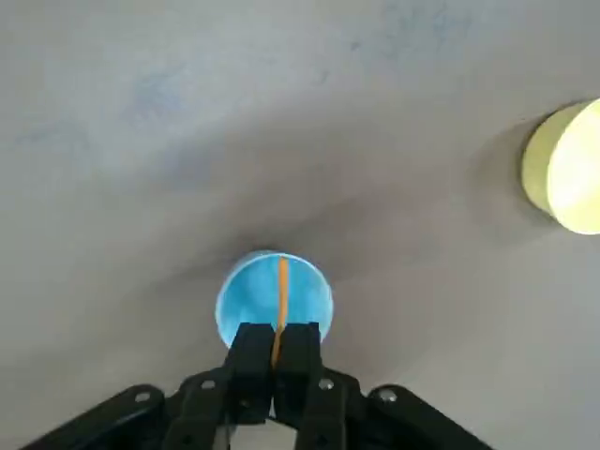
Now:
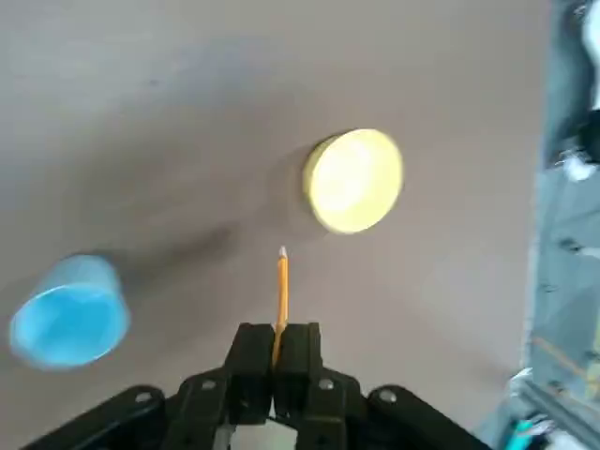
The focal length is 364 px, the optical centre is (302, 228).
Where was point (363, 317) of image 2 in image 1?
[577, 353]
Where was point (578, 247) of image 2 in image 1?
out of view
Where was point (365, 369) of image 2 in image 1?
[572, 423]
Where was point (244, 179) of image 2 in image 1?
[449, 167]
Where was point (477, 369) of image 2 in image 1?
out of view
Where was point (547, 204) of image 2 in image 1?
out of view
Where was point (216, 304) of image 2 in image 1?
[401, 321]
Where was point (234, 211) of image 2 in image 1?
[434, 207]
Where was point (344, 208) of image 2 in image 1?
[573, 206]
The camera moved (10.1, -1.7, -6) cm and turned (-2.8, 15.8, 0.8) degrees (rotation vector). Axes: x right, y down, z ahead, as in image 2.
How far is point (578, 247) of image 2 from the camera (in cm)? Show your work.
Match in image 1: out of view, so can't triangulate
Depth ≈ 222.7 cm
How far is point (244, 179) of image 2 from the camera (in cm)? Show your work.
Match in image 1: (449, 167)
Lens distortion: small
With the camera's turn undone = (449, 167) rotated by (2.8, -15.8, -0.8) degrees = (341, 152)
Disparity in x = 341 - 244 = 97 px
Pixels from centre = 341 - 302 = 39 px
Depth = (focal length × move right - pixels from centre × move ahead) / disparity = (364 × 10.1 - 39 × (-6)) / 97 = (3676.4 - (-234)) / 97 = 3910.4 / 97 = 40.3 cm
